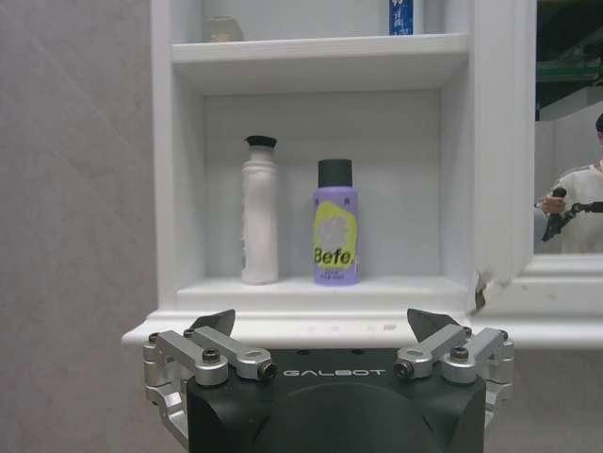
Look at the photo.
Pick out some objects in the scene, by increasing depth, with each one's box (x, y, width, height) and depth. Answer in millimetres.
1. mirror: [534, 0, 69, 254], 326 mm
2. purple spray bottle: [313, 159, 46, 127], 352 mm
3. white bottle: [241, 136, 37, 149], 365 mm
4. white wall cabinet: [124, 0, 479, 347], 409 mm

